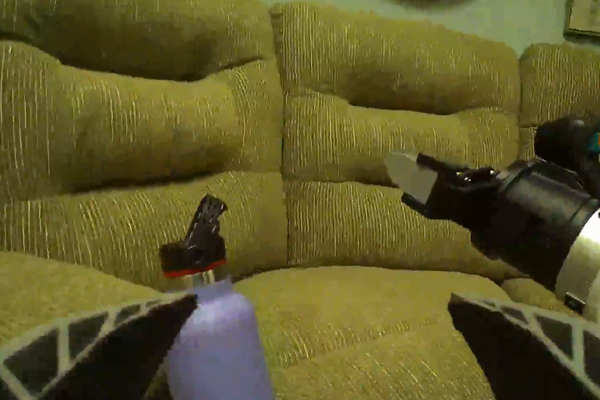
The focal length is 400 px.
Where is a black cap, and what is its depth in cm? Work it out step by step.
Pixel: (202, 250)
Opposite edges: (187, 232), (222, 263)
Size in pixels = sqrt((222 - 187)^2 + (263 - 232)^2) = 47 px
Physical size: about 3.3 cm
Depth = focal length * physical size / size in pixels = 400 * 3.3 / 47 = 28.1 cm
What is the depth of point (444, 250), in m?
0.97
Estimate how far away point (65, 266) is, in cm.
38.0
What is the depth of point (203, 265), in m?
0.27
